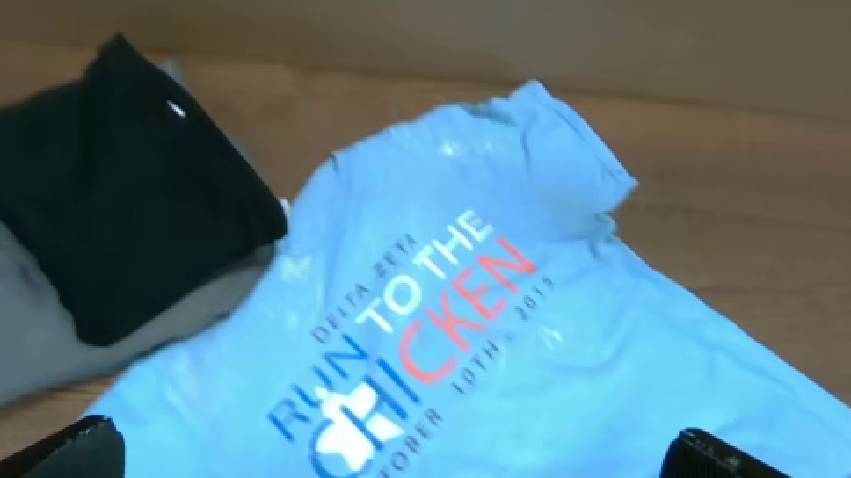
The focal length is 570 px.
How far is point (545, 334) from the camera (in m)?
0.584
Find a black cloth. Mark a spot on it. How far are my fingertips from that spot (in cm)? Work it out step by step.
Where the fingertips would meet: pixel (392, 449), depth ≈ 9.5 cm
Black cloth: pixel (108, 173), depth ≈ 45.6 cm
Forward = object depth - fingertip depth = 45.6 - 9.5 = 36.1 cm
Right of the fingertips ≈ -23.2 cm
Down from the fingertips ≈ -9.3 cm
Distance = √(forward² + right² + down²) = √(36.1² + (-23.2)² + (-9.3)²) = 43.9 cm
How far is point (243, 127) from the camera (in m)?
0.639
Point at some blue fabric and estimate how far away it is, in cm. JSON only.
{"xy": [428, 410], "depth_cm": 53.6}
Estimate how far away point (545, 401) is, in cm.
55.5
